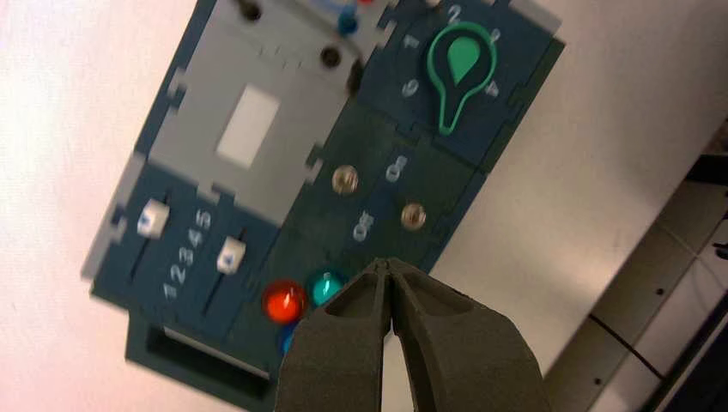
Distance of pixel [408, 57] from the lens? 23.9 centimetres.
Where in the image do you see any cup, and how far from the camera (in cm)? Not in view.
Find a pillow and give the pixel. Pillow not visible.
How much distance separates the camera from pixel [296, 136]? 24.7 centimetres.
